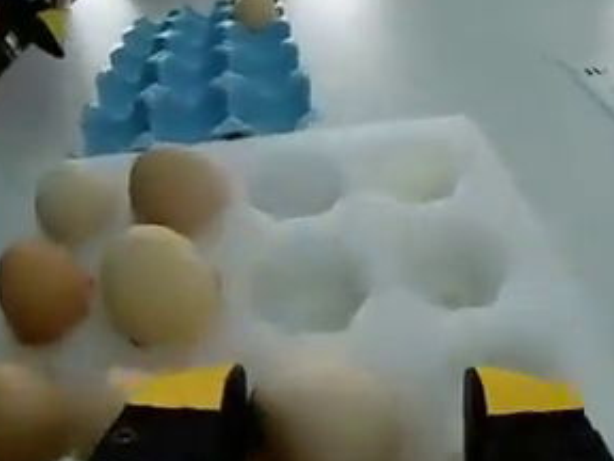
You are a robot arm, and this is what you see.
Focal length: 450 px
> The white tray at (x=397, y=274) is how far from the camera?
0.153 m.
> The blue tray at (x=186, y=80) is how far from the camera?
0.267 m.
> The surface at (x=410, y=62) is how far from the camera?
0.337 m.
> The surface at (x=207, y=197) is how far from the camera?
0.169 m.
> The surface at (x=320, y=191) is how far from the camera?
0.184 m.
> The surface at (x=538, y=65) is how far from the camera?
0.326 m.
